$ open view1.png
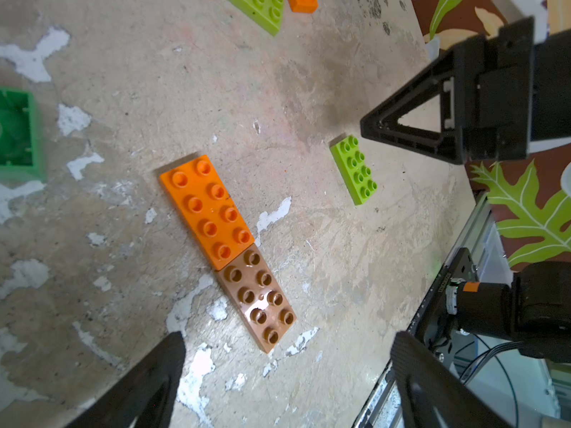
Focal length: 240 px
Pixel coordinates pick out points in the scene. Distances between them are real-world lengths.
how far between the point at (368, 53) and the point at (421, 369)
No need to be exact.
0.34 m
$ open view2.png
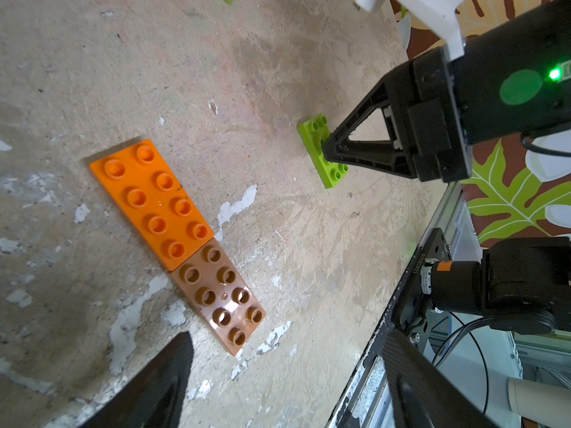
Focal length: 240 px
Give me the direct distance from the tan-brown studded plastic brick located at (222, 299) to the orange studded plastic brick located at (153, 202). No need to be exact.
0.07 m
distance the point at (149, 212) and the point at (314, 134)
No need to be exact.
0.16 m
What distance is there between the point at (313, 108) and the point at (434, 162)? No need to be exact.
0.14 m
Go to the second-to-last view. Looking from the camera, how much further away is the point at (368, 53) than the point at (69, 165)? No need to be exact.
0.19 m
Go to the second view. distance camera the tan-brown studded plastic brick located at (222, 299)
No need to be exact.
0.15 m
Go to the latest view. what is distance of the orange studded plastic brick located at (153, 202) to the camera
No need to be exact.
0.13 m
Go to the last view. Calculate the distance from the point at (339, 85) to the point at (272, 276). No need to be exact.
0.22 m
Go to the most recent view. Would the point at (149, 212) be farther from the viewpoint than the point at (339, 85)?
no
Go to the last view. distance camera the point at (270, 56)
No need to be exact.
0.21 m
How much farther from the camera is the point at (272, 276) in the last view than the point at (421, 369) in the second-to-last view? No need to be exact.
0.11 m
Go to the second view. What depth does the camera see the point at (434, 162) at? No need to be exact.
0.13 m
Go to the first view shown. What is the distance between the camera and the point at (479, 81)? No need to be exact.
0.13 m
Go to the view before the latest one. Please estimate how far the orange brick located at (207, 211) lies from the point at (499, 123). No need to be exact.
0.18 m
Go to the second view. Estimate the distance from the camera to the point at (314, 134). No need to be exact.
0.23 m
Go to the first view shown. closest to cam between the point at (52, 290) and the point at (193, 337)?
the point at (52, 290)
